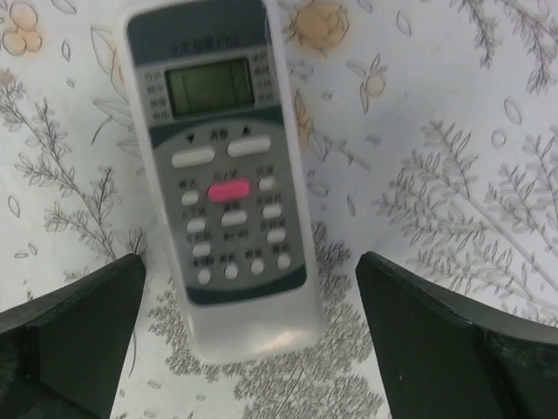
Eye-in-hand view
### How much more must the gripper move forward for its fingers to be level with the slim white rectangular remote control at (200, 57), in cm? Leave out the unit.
3.3

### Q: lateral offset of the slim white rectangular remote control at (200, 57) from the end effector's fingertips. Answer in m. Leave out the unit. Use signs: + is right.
-0.016

